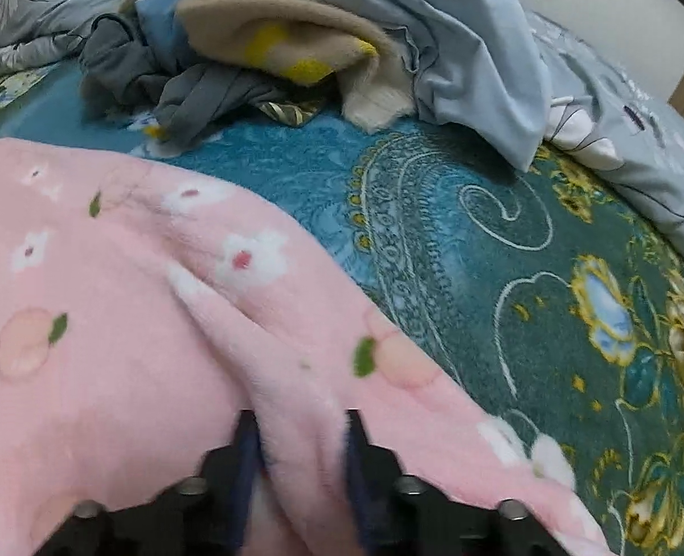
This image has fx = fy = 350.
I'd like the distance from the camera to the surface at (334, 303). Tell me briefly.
I'd say 14.5 centimeters.
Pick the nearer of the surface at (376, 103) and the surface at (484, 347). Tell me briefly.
Closer: the surface at (484, 347)
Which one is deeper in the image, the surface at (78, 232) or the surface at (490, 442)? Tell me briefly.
I'd go with the surface at (78, 232).
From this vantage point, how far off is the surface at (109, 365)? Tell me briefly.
Its depth is about 12.1 centimeters.
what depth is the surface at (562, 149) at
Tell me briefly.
It's about 28.3 centimeters away.
